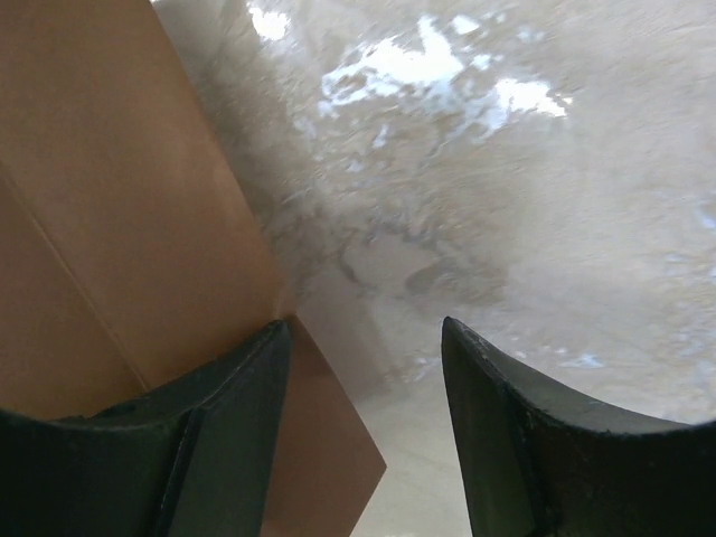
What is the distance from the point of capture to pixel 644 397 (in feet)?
0.601

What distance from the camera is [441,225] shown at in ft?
0.566

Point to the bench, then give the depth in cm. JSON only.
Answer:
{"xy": [448, 67], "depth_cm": 15.2}

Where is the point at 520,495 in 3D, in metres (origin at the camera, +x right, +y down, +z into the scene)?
(0.025, 0.036, 0.072)

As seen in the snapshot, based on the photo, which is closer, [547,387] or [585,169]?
[547,387]

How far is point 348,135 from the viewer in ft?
0.545

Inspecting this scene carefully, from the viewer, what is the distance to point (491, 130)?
0.516ft

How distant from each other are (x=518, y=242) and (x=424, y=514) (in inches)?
5.95

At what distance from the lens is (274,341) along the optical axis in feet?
0.418

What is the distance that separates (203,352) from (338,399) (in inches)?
2.66

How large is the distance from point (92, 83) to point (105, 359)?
0.072 m

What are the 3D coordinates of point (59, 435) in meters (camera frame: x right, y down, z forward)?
(-0.030, 0.016, 0.043)

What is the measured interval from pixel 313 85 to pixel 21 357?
12.4 cm

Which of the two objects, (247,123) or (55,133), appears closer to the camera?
(55,133)

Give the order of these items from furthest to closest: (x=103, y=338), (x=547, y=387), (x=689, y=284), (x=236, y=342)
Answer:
(x=689, y=284) > (x=236, y=342) > (x=103, y=338) > (x=547, y=387)

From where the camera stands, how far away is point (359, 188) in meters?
0.173

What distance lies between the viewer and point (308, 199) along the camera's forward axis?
178mm

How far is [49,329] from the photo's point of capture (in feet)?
0.335
